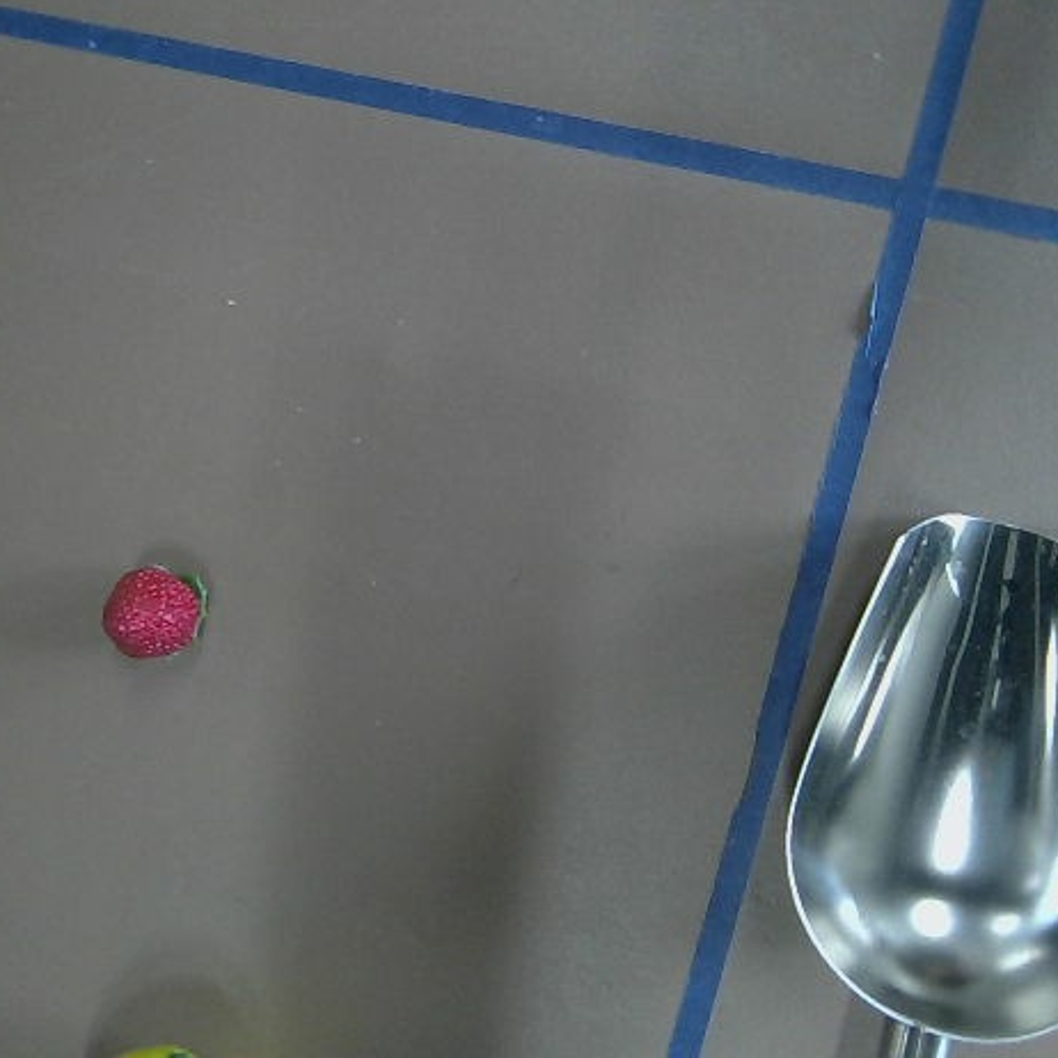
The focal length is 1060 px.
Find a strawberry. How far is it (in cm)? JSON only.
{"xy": [156, 610], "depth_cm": 35.1}
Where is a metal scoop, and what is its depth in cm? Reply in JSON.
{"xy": [965, 841], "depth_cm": 31.3}
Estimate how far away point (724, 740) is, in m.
0.346
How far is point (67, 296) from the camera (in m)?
0.382
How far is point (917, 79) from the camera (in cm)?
33.4
